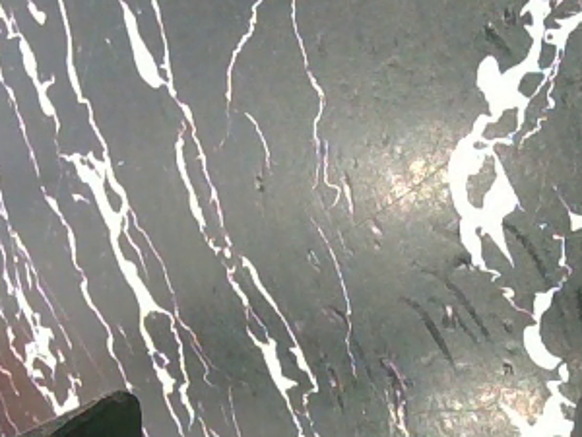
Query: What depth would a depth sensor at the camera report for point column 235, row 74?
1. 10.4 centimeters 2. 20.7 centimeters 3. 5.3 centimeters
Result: 2.
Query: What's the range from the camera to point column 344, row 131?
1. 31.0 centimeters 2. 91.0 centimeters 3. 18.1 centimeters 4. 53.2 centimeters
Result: 3.
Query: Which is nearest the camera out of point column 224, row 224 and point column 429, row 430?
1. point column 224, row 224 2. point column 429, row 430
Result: 2.
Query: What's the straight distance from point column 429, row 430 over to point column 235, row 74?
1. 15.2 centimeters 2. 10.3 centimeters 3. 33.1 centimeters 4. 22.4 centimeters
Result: 2.
